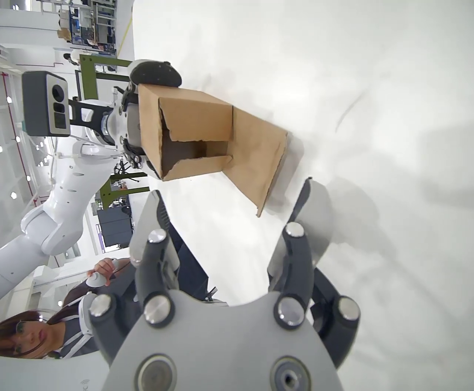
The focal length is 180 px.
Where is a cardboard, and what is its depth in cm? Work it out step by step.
Location: (193, 133)
Edges: (190, 176), (219, 99)
Apparent span = √((219 - 190)² + (176 - 99)²) = 82 px
Actual span ≈ 8.5 cm
Depth = focal length · actual span / apparent span = 180 · 8.5 / 82 = 18.7 cm
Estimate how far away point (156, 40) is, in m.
0.360
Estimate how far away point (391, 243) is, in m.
0.092
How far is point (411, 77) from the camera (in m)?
0.074
